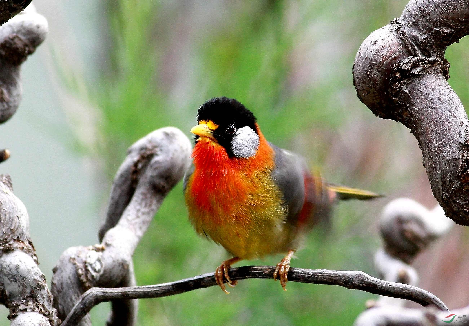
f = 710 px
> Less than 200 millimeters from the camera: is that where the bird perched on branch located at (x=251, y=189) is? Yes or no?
No
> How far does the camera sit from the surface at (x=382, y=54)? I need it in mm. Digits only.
287
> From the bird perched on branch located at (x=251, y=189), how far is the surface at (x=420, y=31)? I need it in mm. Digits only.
154
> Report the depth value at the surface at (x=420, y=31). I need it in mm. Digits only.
291
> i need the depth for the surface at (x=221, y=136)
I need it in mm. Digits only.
433
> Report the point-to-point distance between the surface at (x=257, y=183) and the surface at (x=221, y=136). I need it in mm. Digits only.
40
